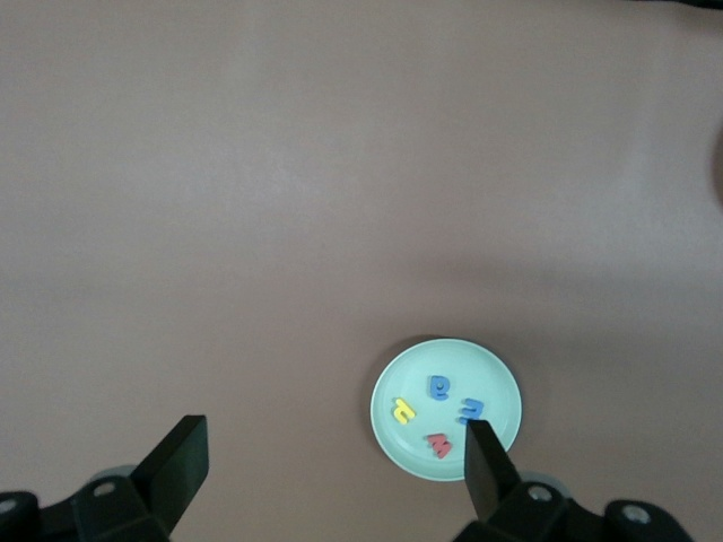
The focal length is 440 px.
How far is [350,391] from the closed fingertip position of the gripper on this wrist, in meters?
0.456

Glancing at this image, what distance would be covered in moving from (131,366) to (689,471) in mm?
799

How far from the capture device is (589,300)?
23.06 inches

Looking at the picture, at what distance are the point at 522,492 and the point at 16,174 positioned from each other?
28.44 inches

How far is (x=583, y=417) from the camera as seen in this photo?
0.605 metres

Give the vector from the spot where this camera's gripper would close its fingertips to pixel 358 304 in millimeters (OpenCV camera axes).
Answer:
(2, -24, 430)

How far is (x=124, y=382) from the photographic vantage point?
615mm

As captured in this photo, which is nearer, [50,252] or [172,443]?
[172,443]

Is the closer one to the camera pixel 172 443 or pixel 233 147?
pixel 172 443

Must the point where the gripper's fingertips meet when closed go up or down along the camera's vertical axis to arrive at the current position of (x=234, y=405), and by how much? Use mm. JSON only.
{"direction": "down", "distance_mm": 121}

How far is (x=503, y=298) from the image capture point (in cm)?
58.8

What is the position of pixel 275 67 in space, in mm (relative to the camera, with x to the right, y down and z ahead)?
(-116, -269, 560)

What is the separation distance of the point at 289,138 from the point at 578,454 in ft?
1.932

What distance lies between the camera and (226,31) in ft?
1.825

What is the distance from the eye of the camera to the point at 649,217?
1.873 ft

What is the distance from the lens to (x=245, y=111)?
0.568 m

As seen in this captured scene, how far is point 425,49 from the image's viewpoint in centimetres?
55.3

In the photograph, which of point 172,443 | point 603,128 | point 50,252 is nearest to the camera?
point 172,443

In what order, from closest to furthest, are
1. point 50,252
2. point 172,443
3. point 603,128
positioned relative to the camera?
point 172,443, point 603,128, point 50,252

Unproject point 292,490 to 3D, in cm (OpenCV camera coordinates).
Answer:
(-10.5, 31.0, 62.8)

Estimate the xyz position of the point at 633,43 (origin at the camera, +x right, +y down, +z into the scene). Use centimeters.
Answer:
(33.7, -29.3, 54.6)

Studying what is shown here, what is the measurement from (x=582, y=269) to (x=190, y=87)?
0.569 meters

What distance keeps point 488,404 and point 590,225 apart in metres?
0.276

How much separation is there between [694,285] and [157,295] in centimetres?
72.6

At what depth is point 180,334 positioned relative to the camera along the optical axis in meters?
0.606

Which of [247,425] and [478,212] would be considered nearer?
[478,212]

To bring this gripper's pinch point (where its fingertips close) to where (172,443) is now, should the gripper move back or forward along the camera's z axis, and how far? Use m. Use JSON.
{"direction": "back", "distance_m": 0.036}
